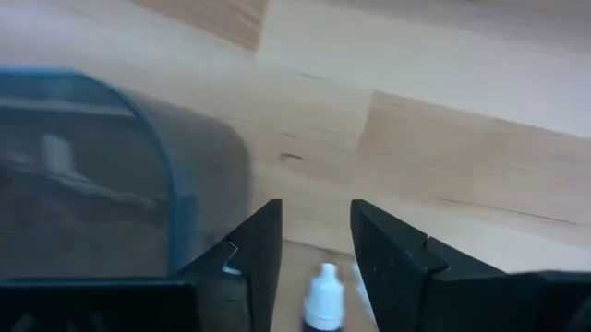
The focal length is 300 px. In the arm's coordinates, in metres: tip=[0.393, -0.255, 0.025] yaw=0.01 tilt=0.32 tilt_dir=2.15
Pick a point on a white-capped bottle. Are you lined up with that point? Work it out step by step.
White-capped bottle: at (322, 295)
Spot straight below the gripper: (327, 200)
Gap right in the picture ≈ -0.001 m
Gap up in the picture ≈ -0.043 m
Picture right, in the arm's axes = (cos(yaw), sin(yaw)) = (cos(0.01), sin(0.01)) = (1.000, 0.010)
Picture up, in the arm's axes = (-sin(yaw), cos(yaw)) = (-0.010, 1.000)
Move = gap right × picture right + gap up × picture up = -0.001 × (1.000, 0.010) + (-0.043) × (-0.010, 1.000) = (-0.001, -0.043) m
New position = tip + move = (0.393, -0.255) + (-0.001, -0.043) = (0.392, -0.298) m
Length of the move = √((-0.001)² + (-0.043)²) = 0.043 m
Lined up (within 0.02 m)? 0.043 ≥ 0.02, so no
